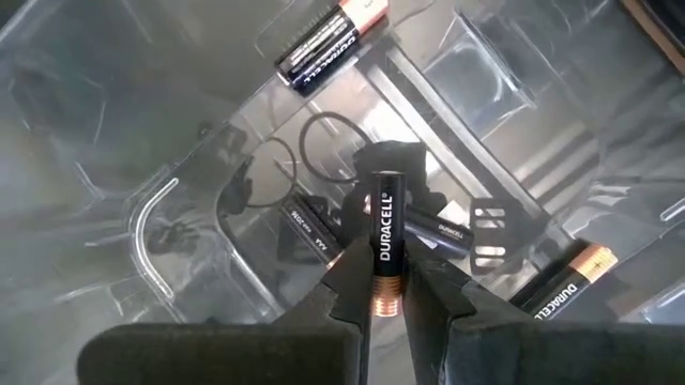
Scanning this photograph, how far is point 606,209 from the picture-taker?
0.138 m

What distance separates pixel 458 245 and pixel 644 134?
0.275 feet

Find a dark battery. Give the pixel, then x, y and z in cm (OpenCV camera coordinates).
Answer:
(382, 241), at (1.0, 1.4, 10.2)

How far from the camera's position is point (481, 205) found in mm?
145

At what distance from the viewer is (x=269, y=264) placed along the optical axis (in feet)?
0.516

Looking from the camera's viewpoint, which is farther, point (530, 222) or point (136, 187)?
point (136, 187)

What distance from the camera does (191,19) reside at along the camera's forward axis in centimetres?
15.5

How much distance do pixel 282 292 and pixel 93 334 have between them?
0.100 metres

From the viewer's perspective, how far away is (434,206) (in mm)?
146

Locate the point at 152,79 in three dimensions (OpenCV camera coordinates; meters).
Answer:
(-0.090, -0.052, 0.159)

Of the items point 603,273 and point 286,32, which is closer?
point 603,273

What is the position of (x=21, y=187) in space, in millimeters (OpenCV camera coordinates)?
(-160, -3, 169)

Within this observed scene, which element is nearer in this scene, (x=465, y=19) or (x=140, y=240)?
(x=465, y=19)

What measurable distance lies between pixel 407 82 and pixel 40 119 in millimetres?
174

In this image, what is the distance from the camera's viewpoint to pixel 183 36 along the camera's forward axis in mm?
156

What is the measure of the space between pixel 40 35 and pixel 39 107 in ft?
0.109

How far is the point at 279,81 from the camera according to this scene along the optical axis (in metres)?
0.152

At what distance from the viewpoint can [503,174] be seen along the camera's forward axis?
0.468ft
